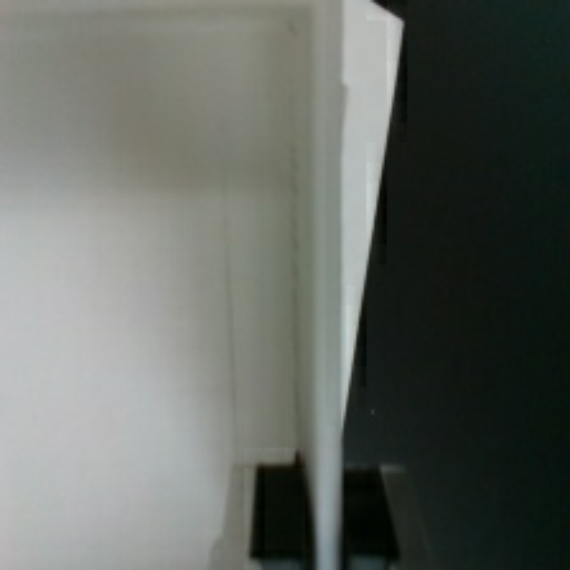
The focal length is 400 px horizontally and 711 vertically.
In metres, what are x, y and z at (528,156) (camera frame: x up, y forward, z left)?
(0.038, 0.221, -0.131)

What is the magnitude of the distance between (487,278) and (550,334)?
0.05m

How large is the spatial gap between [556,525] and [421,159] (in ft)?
0.57

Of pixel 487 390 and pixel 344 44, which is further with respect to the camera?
pixel 487 390

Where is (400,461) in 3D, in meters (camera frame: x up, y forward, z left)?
(-0.058, 0.227, -0.063)

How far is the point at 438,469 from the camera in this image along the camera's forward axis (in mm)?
235

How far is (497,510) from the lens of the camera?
249 millimetres

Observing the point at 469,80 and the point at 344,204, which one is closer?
the point at 344,204

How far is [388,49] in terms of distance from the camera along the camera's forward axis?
17.0cm

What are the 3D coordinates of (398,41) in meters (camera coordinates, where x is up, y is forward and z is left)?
(0.057, 0.171, -0.046)

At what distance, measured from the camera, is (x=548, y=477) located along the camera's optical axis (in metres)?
0.26

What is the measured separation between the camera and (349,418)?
21.5 centimetres

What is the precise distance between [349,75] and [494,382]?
0.14 m

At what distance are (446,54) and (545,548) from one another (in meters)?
0.20

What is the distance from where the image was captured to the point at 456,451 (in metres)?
0.24

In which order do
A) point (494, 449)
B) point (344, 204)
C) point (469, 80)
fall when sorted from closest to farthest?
point (344, 204) → point (469, 80) → point (494, 449)

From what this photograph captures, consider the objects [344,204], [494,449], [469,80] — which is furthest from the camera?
[494,449]

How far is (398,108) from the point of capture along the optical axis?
0.20m

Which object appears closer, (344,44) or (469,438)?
(344,44)

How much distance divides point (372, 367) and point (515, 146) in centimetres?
10.3

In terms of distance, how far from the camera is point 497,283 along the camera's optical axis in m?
0.23

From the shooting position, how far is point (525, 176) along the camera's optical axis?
223 millimetres

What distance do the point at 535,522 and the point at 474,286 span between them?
0.11m
